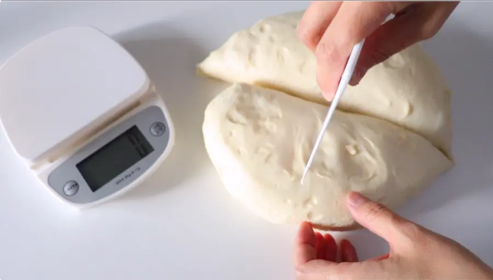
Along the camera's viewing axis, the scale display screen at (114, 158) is 55.2 centimetres out.
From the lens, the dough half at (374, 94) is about 54.7 centimetres away.
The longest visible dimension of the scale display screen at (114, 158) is 6.4 centimetres.
